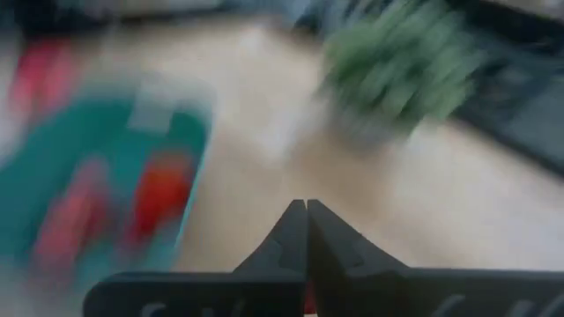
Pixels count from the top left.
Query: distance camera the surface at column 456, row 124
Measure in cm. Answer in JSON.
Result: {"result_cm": 42.1}
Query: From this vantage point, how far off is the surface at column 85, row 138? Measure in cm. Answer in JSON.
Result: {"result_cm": 21.3}
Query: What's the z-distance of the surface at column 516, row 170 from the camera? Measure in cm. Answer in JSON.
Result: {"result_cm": 36.6}
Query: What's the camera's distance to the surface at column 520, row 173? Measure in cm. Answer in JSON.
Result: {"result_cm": 36.5}
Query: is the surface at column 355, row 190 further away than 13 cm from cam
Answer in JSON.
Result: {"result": true}
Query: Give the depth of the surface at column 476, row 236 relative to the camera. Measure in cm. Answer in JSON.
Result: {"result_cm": 27.0}
